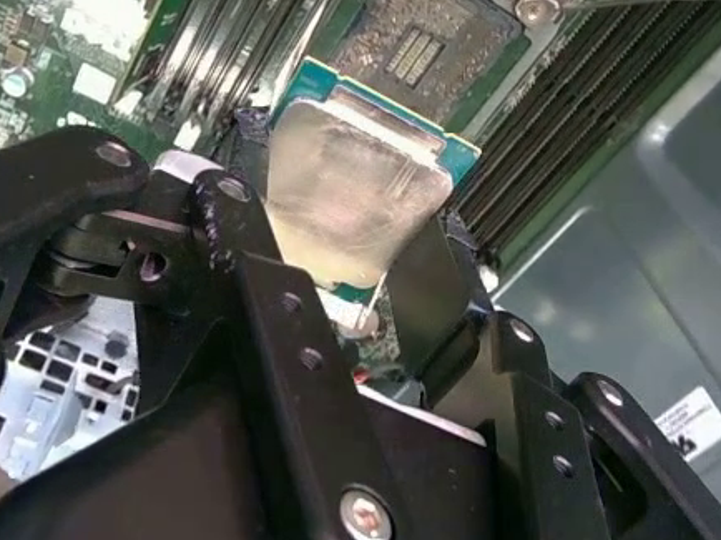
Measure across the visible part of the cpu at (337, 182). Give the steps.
Real size ~ 4.0 cm
Edges: (268, 144), (419, 227)
Size in the image = sqrt((419 - 268)**2 + (227 - 144)**2) = 172 px
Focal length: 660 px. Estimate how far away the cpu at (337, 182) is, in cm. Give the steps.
Depth = focal length * real size / size in the image = 660 * 4.0 / 172 = 15.3 cm
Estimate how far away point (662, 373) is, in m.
0.20
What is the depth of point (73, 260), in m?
0.10
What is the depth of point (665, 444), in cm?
10.6
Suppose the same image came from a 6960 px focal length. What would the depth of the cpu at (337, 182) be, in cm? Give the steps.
Depth = focal length * real size / size in the image = 6960 * 4.0 / 172 = 161.9 cm
